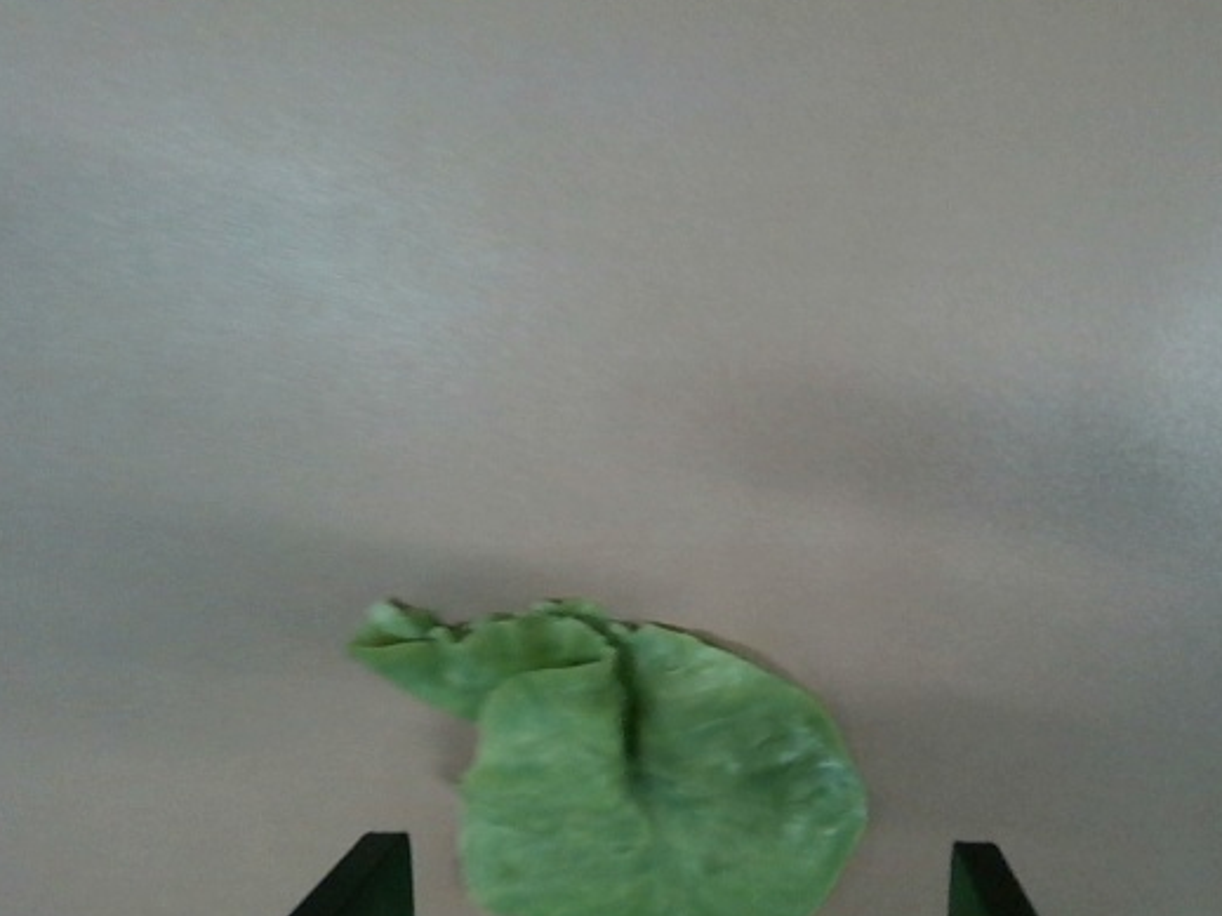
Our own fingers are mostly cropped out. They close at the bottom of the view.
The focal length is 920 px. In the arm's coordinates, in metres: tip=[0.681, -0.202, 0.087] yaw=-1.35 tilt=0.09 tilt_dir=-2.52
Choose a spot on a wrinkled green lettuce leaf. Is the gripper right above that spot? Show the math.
Wrinkled green lettuce leaf: pixel (667, 811)
Going straight down, the gripper lands at: (690, 714)
Offset right in the image ≈ -0.007 m
Offset up in the image ≈ -0.028 m
Image right, in the arm's axes = (cos(yaw), sin(yaw)) = (cos(-1.35), sin(-1.35)) = (0.219, -0.976)
Image up, in the arm's axes = (-sin(yaw), cos(yaw)) = (0.976, 0.219)
Move = offset right × image right + offset up × image up = -0.007 × (0.219, -0.976) + (-0.028) × (0.976, 0.219) = (-0.029, 0.001) m
Goal = tip + move = (0.681, -0.202) + (-0.029, 0.001) = (0.652, -0.201) m
Distance to move = √((-0.029)² + 0.001²) = 0.029 m
Lined up (within 0.02 m)? 0.029 ≥ 0.02, so no
